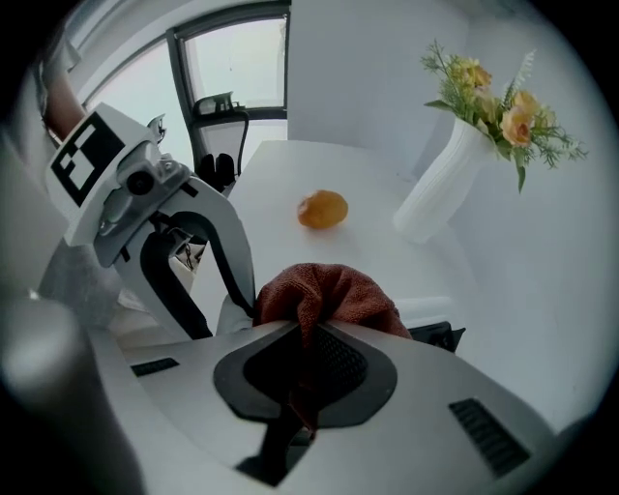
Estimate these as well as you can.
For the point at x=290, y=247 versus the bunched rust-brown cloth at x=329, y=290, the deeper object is the point at x=290, y=247.
